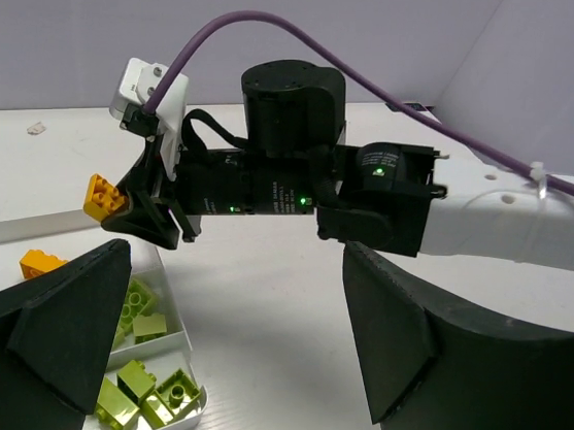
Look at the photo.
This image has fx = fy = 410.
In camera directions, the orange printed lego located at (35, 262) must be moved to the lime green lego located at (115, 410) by 11.0 centimeters to the right, 11.6 centimeters down and 7.8 centimeters back.
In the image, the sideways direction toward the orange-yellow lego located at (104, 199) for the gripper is left.
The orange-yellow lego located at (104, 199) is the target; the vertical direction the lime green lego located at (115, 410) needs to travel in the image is up.
